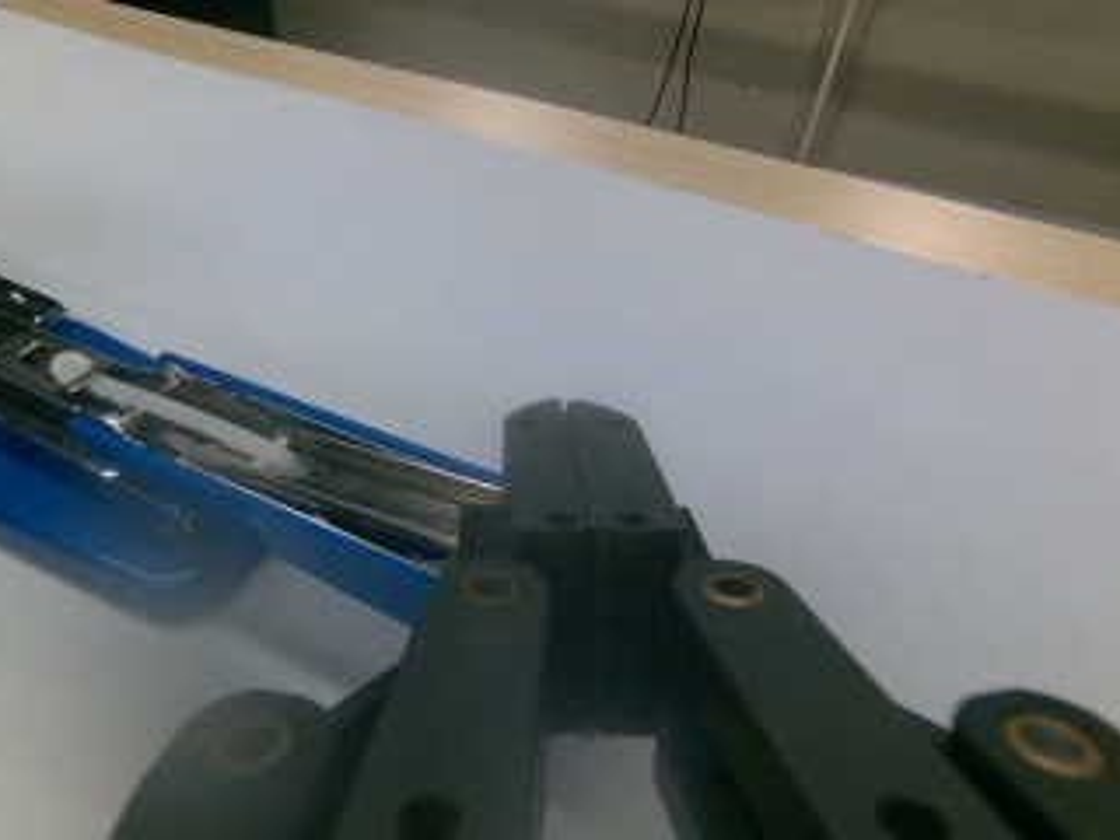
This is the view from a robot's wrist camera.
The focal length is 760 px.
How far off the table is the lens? 5.2in
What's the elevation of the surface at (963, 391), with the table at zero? 0.0in
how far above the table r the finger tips 1.9in
